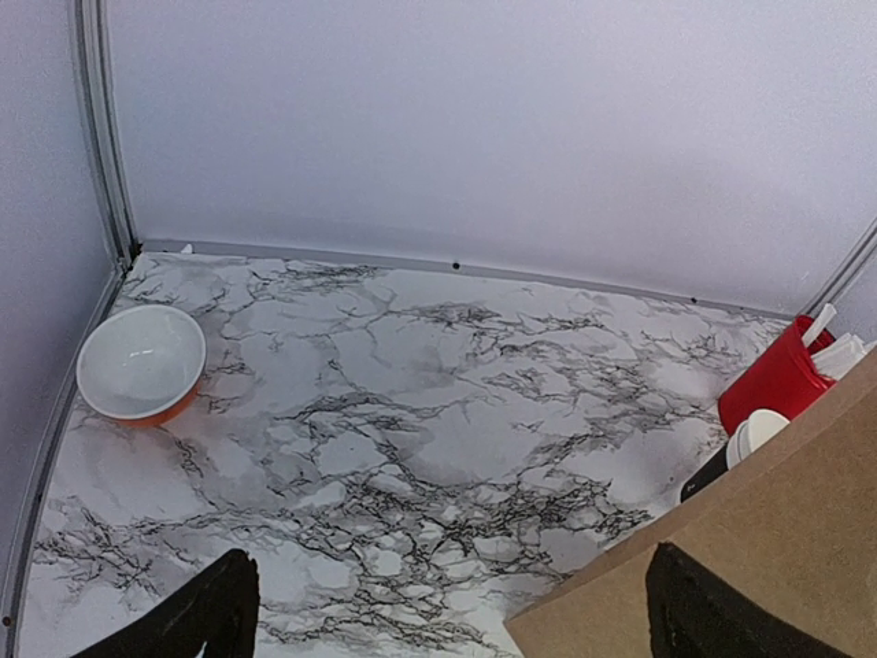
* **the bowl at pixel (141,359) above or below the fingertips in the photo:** above
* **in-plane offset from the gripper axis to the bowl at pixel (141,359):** 27.5 centimetres to the left; 7.8 centimetres down
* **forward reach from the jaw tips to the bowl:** 25.0 centimetres
